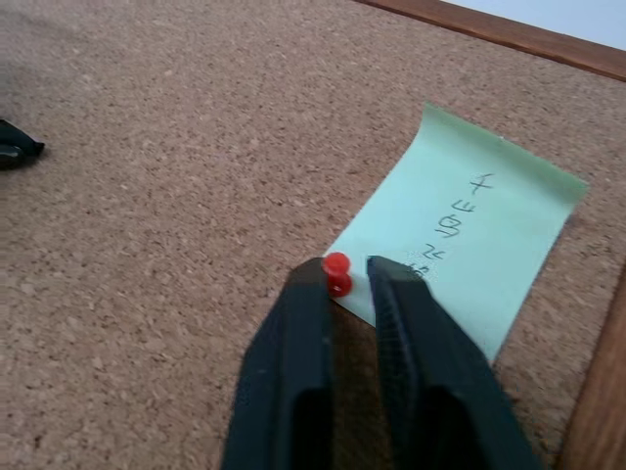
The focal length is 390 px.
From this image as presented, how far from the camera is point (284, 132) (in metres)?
0.142

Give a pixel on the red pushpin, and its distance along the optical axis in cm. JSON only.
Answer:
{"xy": [336, 273], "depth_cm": 9.4}

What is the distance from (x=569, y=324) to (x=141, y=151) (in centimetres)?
14.5

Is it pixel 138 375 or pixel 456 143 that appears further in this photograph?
pixel 456 143

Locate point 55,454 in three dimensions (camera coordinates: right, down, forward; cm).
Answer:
(-5.7, 4.9, 8.5)

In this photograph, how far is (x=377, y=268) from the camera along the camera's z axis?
0.094 meters

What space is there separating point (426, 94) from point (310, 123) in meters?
0.049

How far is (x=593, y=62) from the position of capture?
0.517ft

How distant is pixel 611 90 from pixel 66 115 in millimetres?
217

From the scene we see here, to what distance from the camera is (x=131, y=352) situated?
9.8 cm

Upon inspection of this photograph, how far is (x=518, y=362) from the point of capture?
0.305 ft

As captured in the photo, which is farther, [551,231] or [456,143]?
[456,143]

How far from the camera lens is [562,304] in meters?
0.101

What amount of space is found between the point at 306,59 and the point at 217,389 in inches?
5.47

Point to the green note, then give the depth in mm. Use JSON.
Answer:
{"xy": [467, 261], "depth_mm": 108}

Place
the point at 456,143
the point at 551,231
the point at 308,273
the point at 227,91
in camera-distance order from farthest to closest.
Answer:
1. the point at 227,91
2. the point at 456,143
3. the point at 551,231
4. the point at 308,273

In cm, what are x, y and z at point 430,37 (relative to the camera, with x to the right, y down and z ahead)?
(5.7, -9.1, 17.6)

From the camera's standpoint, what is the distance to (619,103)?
0.146 metres

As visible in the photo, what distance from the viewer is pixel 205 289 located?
4.22 inches
